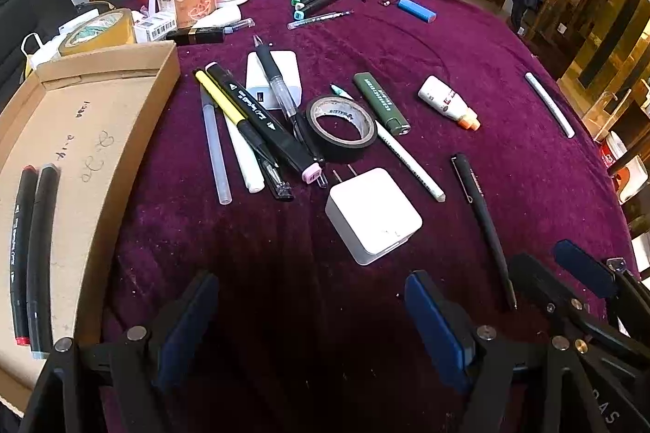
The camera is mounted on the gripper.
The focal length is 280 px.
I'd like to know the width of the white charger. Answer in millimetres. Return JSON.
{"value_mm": 50}
